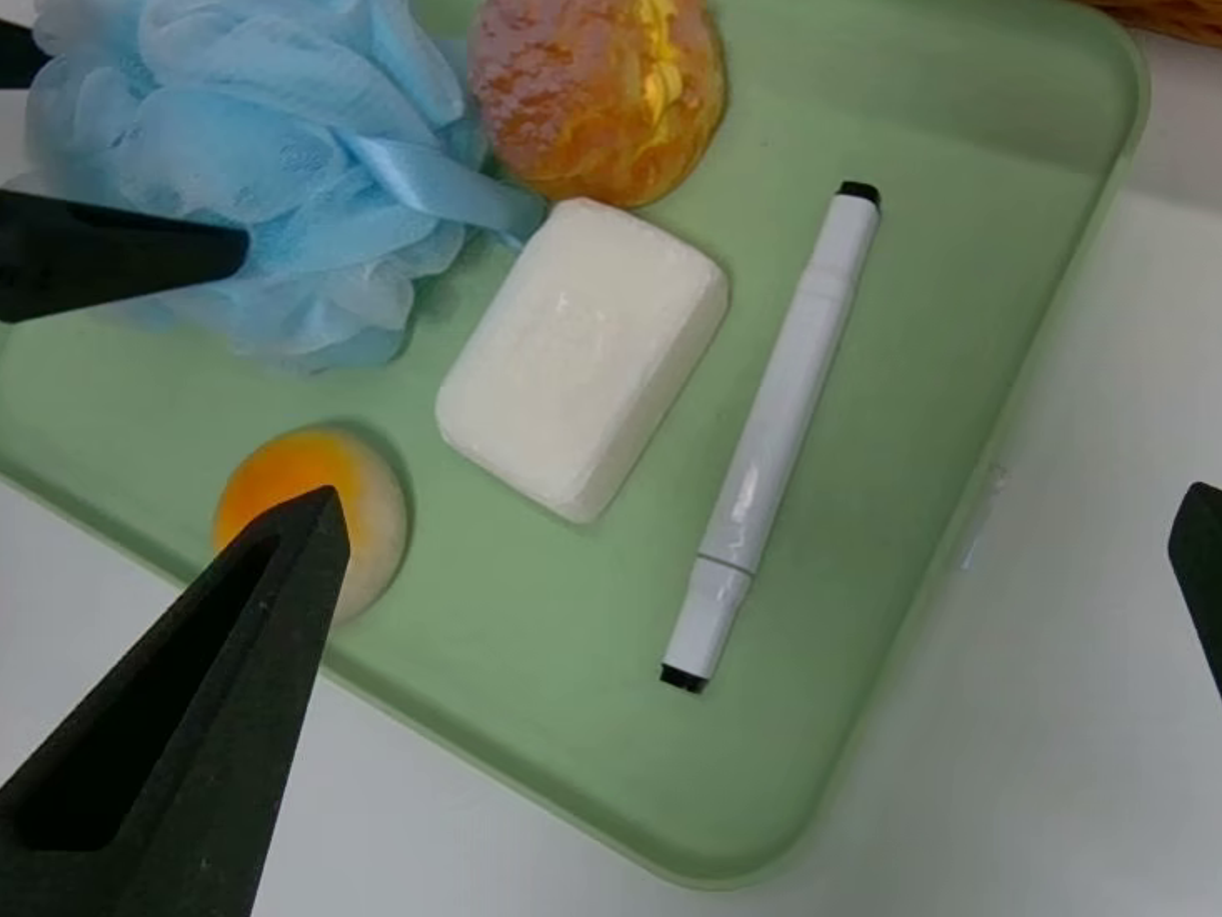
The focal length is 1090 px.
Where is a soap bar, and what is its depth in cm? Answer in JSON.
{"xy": [605, 315], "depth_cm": 31.4}
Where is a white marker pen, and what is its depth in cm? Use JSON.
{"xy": [731, 549], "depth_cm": 30.0}
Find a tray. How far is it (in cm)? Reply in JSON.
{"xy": [946, 90], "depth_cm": 32.0}
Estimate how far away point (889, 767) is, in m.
0.291
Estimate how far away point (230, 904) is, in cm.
8.8
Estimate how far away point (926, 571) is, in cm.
29.4
